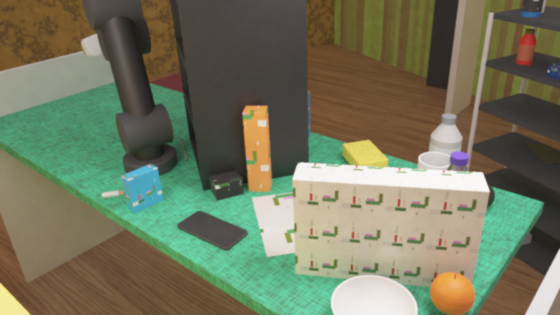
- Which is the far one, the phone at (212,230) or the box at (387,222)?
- the phone
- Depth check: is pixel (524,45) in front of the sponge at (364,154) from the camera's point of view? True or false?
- false
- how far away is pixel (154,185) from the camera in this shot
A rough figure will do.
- 1.05 m
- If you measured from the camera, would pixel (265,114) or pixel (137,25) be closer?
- pixel (265,114)
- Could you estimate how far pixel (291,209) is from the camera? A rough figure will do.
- 1.02 m
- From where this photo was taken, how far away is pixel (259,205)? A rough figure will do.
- 1.04 m
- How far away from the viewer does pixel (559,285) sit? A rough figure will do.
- 0.62 m
